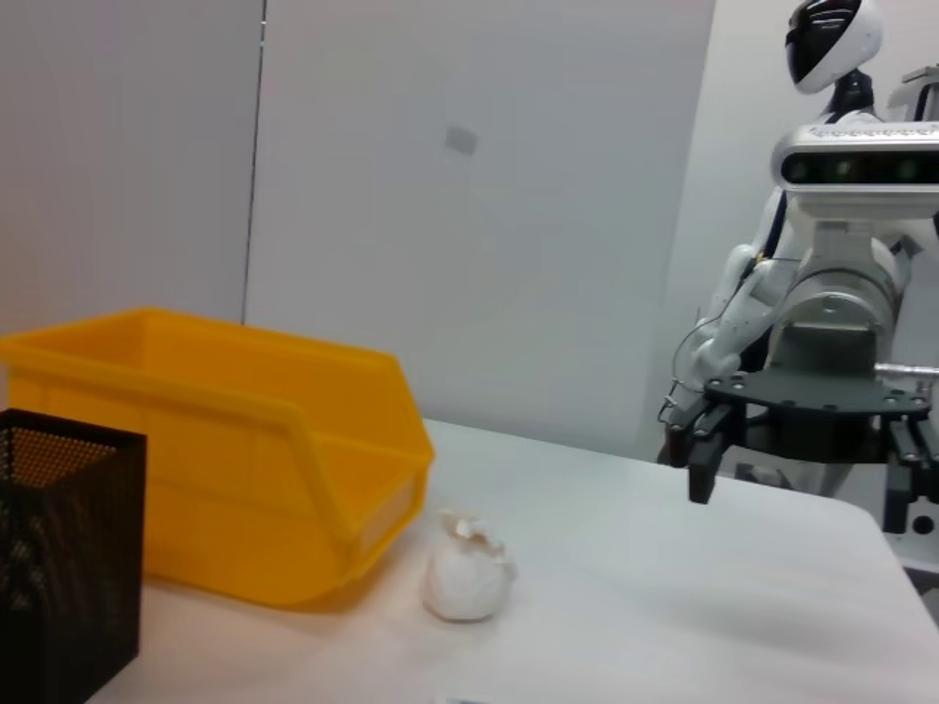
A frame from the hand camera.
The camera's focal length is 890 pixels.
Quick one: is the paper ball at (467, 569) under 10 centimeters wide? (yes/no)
Yes.
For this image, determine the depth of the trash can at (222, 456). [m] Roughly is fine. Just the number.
0.45
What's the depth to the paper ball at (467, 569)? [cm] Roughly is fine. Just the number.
50
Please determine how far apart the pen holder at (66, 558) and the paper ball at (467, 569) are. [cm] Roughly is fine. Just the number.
22
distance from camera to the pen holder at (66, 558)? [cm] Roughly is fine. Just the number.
36
